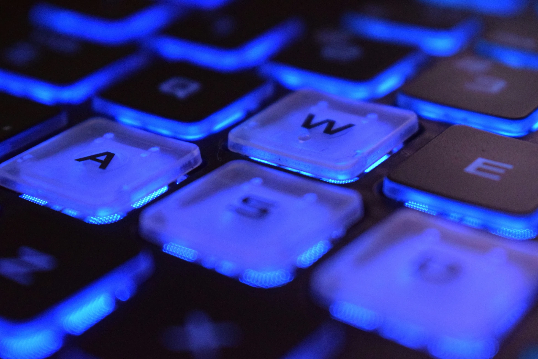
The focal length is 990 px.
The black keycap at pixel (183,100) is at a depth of 10.7 centimetres.
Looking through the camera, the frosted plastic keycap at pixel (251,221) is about 8.7 centimetres away.
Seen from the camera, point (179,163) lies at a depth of 9.6 centimetres.
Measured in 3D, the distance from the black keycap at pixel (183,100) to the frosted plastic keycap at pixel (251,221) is 2.4 centimetres.
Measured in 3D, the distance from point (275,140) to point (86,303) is 2.7 centimetres.
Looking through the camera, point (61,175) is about 9.5 centimetres away.
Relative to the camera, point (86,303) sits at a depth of 8.2 centimetres.
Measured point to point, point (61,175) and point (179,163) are 1.1 centimetres apart.
